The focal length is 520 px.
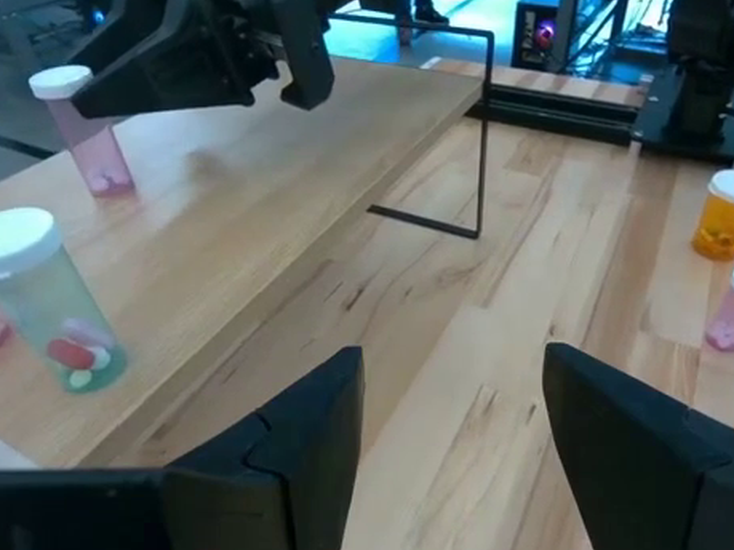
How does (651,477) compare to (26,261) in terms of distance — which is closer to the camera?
(651,477)

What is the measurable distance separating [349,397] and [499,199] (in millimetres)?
466

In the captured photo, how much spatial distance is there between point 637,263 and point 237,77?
354mm

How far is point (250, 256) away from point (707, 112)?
53.7cm

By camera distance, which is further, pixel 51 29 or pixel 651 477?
pixel 51 29

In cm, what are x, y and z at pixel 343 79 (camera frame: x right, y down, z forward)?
(-1.8, -15.0, 39.8)

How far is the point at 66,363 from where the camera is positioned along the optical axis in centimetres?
17.9

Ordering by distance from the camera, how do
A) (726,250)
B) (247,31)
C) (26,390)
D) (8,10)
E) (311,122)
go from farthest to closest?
(8,10), (726,250), (311,122), (247,31), (26,390)

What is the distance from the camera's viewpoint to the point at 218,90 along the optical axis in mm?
275

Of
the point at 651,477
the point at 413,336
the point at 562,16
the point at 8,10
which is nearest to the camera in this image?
the point at 651,477

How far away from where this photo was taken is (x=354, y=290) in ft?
1.428

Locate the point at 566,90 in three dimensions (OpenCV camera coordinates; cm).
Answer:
(27.3, -25.3, 68.8)

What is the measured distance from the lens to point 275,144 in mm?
323

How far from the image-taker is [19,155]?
2586 millimetres

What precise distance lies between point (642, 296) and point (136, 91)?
1.241 feet

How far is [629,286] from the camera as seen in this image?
0.412m

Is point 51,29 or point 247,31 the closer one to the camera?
point 247,31

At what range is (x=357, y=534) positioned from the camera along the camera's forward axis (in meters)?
0.284

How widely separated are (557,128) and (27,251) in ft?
1.962

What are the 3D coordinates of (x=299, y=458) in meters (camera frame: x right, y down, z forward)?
(-0.008, 0.023, 0.065)

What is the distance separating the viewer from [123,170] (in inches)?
11.37

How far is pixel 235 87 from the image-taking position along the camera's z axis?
0.275 metres

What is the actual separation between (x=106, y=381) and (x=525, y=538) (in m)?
0.223
